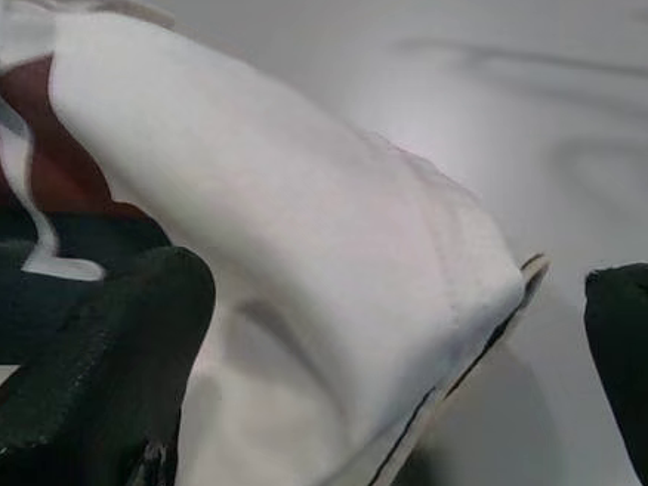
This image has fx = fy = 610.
The estimated depth of point (51, 192) from the camera is 149 mm.
The camera sees point (259, 325) at a depth of 119 mm.
The z-distance from the camera to point (354, 225) is 114 mm.
Point (259, 325) lies at a distance from point (51, 192) of about 69 mm.
Between point (397, 84) and point (548, 442), the object deeper in the scene is point (397, 84).
The distance separating point (548, 442) and point (391, 256) is roughly 63 mm.
The picture puts point (391, 256) at a depth of 110 mm.
In this image, the depth of point (586, 96) is roughly 216 mm.
